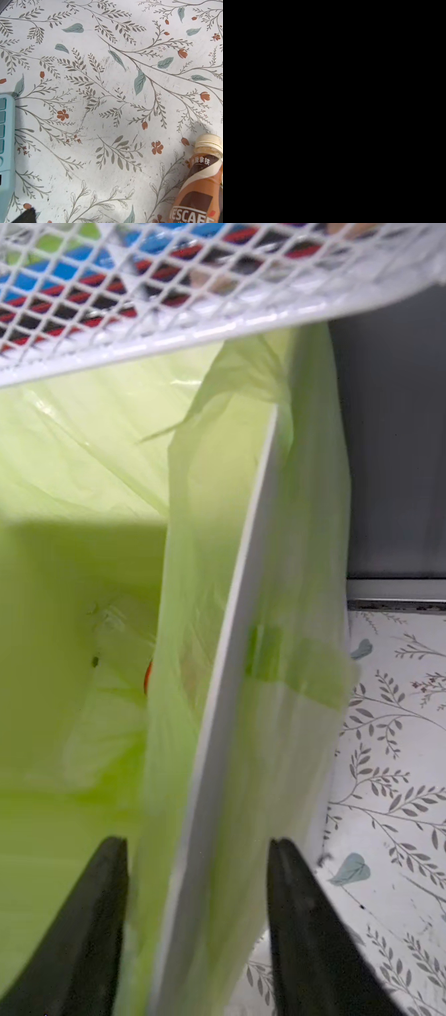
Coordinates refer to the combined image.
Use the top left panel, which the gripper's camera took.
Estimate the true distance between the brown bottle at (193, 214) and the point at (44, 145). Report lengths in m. roughly 0.177 m
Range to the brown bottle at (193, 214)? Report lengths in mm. roughly 164 mm
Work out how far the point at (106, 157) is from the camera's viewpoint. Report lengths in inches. roughly 8.9 in
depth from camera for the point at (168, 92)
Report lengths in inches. roughly 10.3 in
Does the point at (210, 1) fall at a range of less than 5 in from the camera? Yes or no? no
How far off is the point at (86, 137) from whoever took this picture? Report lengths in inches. roughly 9.2 in
